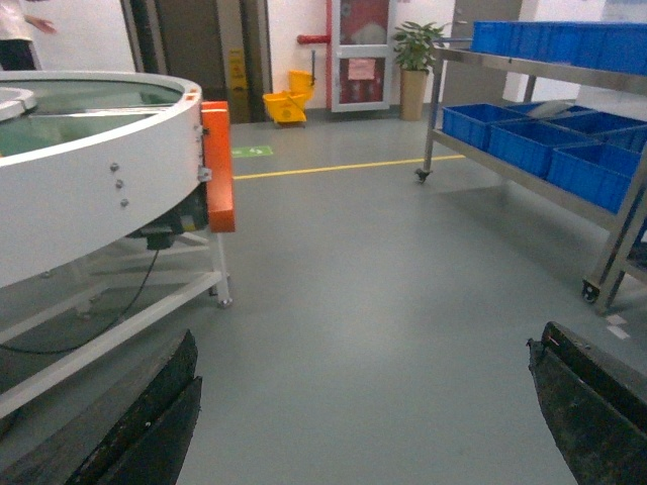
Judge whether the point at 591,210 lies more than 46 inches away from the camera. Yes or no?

Yes.

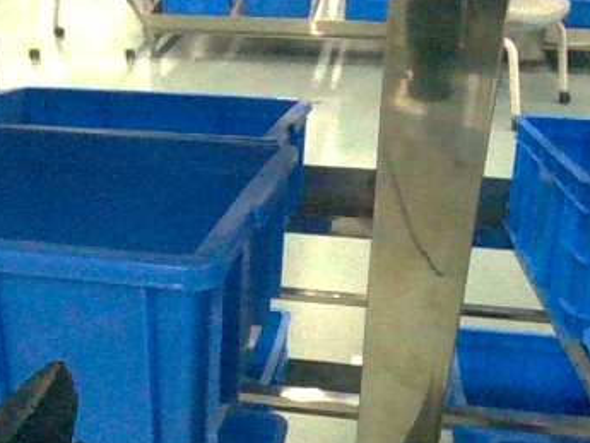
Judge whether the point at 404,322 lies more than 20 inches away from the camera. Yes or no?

No.

